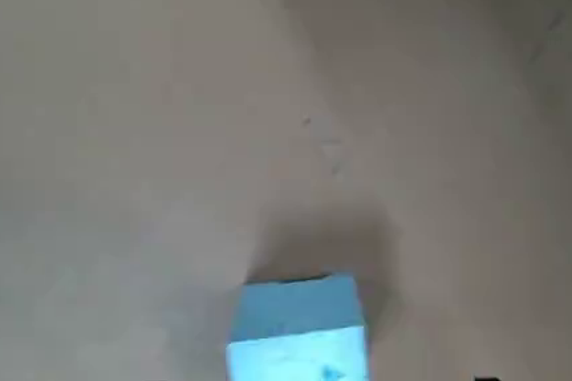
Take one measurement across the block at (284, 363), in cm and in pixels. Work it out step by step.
True span: about 6.3 cm
Endpoints: (229, 369), (367, 356)
Span in the image = sqrt((367 - 229)^2 + (369 - 356)^2) = 139 px
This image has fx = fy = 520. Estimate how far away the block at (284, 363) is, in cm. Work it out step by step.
Distance from the camera = focal length * true span / span in the image = 520 * 6.3 / 139 = 23.6 cm
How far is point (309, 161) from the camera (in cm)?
26.2
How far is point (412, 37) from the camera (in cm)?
24.9
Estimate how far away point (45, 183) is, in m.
0.255
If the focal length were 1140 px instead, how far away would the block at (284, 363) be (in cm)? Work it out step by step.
Distance from the camera = focal length * true span / span in the image = 1140 * 6.3 / 139 = 51.7 cm
